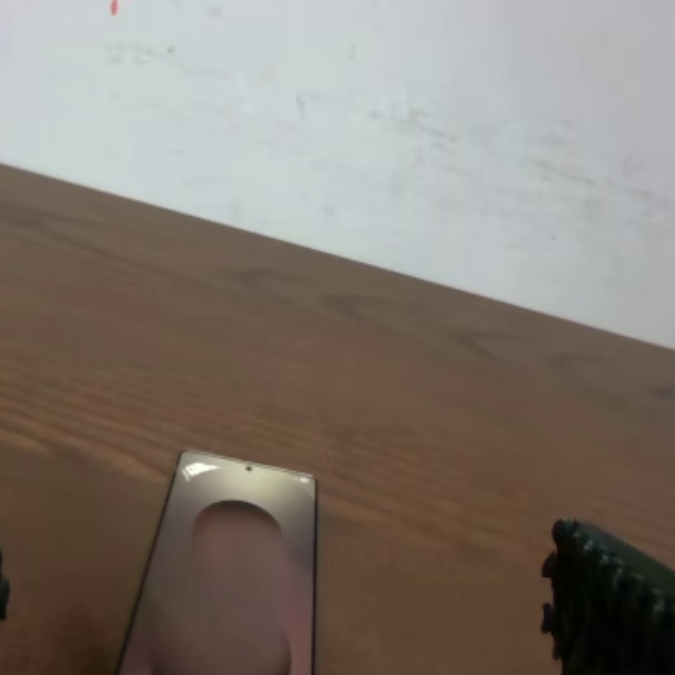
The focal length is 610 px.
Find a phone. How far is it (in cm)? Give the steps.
Position in the image: (225, 602)
Endpoints: (149, 563), (316, 566)
Apparent size = √((316 - 149)² + (566 - 563)²) = 167 px
Real size ≈ 7.7 cm
Distance = focal length · real size / apparent size = 610 · 7.7 / 167 = 28.1 cm
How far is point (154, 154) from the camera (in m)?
0.584
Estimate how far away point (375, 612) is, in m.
0.285
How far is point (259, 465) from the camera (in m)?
0.329
